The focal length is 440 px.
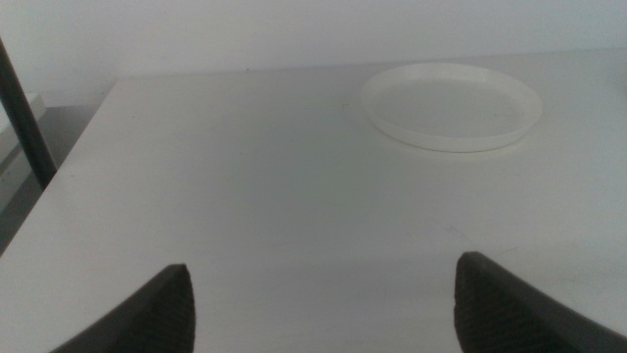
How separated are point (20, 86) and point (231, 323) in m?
0.281

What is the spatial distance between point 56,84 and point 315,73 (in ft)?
1.171

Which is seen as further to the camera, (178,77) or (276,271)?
(178,77)

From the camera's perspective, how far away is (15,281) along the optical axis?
31.2cm

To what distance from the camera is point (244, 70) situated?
2.028 feet

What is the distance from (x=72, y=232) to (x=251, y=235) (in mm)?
143

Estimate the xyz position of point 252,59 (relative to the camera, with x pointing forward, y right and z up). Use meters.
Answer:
(0.611, -0.083, 0.161)

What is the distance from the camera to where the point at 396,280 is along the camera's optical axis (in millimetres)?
301

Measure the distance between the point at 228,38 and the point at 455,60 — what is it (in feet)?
1.036

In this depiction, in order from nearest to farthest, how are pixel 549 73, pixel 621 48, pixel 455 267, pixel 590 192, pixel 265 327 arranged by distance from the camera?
pixel 265 327 → pixel 455 267 → pixel 590 192 → pixel 549 73 → pixel 621 48

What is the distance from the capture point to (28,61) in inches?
23.24

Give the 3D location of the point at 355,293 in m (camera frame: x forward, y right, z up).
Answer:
(0.294, 0.028, -0.077)

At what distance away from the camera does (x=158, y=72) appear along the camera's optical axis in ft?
2.007

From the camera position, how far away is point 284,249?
33.1 cm

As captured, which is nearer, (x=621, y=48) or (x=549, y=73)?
(x=549, y=73)

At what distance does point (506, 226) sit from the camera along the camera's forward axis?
0.344 meters

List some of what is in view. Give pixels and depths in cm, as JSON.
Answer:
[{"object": "dark upright bar", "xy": [24, 117], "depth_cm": 38.6}]

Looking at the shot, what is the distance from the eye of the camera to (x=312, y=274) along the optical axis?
30.9 cm
